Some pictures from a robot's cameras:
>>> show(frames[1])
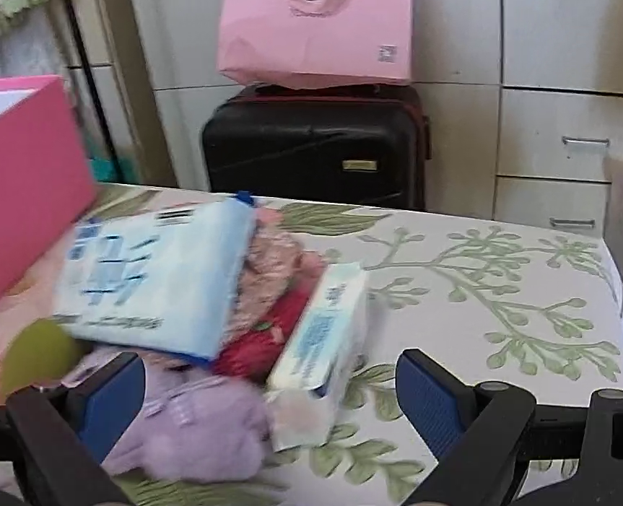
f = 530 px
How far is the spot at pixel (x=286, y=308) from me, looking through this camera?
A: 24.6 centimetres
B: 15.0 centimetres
A
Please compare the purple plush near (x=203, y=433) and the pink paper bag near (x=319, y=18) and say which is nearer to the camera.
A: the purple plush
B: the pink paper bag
A
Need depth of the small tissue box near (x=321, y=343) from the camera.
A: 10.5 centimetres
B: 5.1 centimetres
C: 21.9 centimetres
C
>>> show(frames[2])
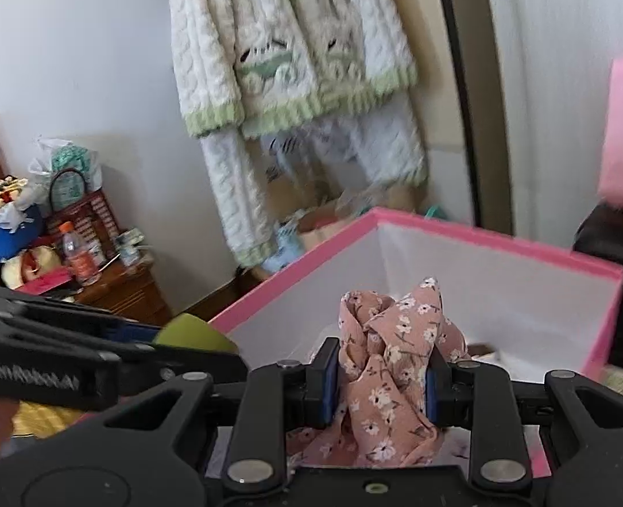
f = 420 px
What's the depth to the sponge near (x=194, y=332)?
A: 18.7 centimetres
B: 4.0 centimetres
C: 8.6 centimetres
A
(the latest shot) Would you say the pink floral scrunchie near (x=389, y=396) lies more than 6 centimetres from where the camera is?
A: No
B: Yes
B
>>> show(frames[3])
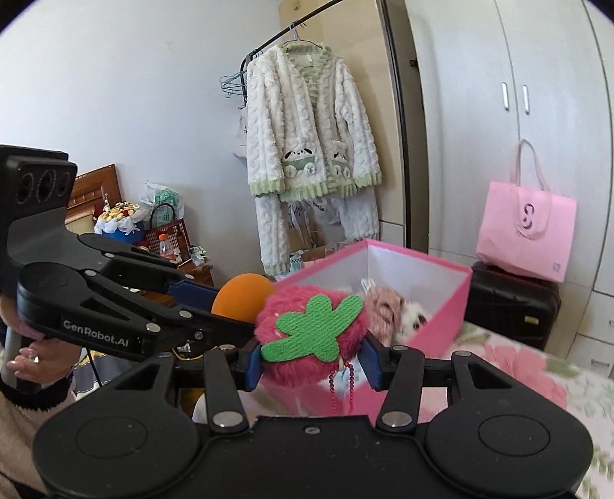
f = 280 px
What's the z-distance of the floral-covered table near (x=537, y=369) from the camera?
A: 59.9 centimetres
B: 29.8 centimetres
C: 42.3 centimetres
B
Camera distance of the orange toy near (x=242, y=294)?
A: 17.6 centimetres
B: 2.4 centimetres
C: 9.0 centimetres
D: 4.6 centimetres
A
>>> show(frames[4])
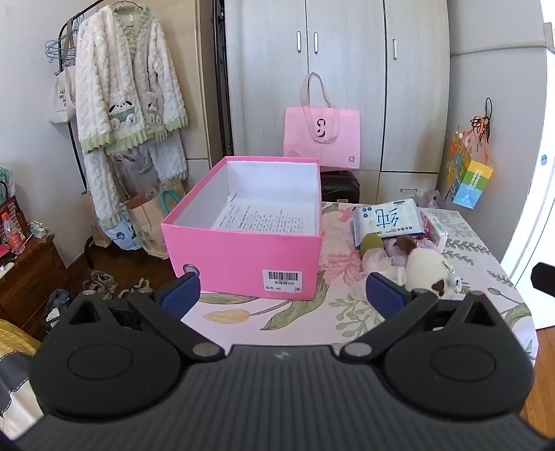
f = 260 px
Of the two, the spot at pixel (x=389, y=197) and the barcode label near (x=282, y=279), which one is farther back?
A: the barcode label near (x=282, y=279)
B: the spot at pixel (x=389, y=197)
B
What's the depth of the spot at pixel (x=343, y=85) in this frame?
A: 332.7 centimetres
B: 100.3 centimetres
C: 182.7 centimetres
B
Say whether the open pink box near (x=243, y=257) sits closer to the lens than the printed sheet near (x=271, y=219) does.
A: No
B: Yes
B
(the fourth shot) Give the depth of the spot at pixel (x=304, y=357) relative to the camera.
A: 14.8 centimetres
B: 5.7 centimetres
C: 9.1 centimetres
B
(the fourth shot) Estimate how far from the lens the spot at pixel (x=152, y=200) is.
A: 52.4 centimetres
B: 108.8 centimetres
B
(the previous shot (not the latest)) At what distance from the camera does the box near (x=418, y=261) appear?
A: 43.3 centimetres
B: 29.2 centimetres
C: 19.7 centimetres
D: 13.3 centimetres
A
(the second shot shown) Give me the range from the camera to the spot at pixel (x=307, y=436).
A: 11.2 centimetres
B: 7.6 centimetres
A
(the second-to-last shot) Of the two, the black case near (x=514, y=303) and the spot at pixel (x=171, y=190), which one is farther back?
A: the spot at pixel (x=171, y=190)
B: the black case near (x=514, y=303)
A
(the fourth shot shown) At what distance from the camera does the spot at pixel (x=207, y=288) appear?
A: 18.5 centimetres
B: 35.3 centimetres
B
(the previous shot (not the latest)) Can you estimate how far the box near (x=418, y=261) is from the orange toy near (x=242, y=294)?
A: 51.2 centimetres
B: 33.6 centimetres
B
